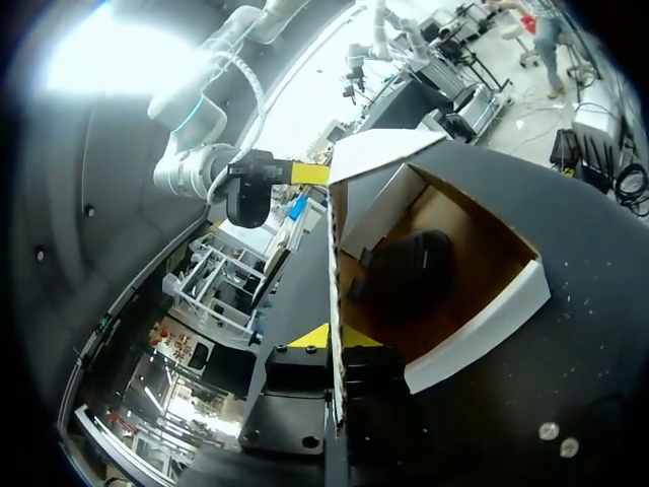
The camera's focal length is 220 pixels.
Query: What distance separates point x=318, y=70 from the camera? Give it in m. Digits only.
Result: 2.95
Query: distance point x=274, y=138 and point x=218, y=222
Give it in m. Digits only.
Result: 2.25
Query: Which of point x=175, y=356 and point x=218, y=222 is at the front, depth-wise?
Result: point x=175, y=356
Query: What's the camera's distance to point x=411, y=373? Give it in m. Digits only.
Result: 0.10
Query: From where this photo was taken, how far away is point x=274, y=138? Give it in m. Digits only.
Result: 4.06
